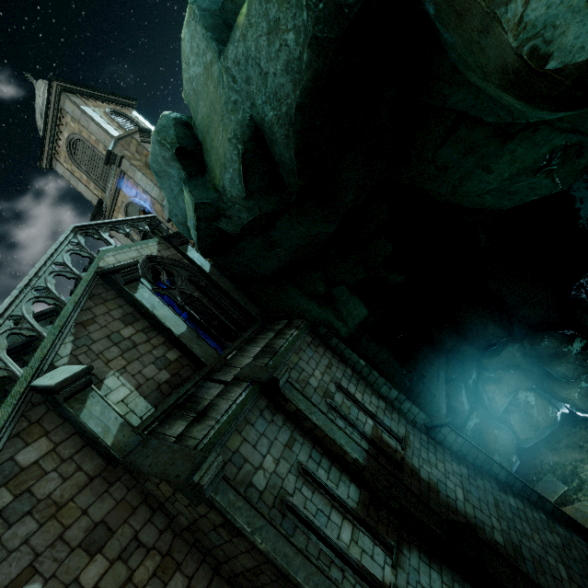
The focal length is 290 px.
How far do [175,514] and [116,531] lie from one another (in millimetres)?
1012

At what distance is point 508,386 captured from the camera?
16680mm

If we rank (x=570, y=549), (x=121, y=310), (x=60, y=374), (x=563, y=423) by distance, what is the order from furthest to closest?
(x=563, y=423) → (x=570, y=549) → (x=121, y=310) → (x=60, y=374)

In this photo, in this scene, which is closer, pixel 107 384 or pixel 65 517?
pixel 65 517

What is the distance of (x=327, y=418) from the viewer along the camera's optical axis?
8162 millimetres

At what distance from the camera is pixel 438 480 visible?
9.64m

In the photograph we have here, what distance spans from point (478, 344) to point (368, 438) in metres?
12.3

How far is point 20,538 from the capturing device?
477 cm

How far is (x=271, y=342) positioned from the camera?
32.7ft

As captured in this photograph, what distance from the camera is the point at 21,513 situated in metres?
4.97

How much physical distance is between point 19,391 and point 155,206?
12.7 meters

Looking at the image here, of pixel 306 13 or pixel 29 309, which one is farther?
pixel 29 309

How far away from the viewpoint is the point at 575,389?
15.1 m

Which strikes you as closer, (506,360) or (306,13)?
(306,13)

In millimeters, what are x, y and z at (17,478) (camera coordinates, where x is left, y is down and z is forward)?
(4913, 3284, 5214)

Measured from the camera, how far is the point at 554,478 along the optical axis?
1395cm

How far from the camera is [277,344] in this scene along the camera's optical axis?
982 cm

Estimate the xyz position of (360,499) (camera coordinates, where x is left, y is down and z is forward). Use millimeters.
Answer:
(-1710, 5322, 7610)

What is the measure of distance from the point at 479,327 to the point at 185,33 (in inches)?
742

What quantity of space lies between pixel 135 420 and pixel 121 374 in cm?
126

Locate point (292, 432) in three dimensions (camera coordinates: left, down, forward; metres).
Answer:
(0.06, 3.73, 7.87)

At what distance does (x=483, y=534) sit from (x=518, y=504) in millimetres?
2901

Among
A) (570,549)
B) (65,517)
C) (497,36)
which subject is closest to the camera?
(497,36)
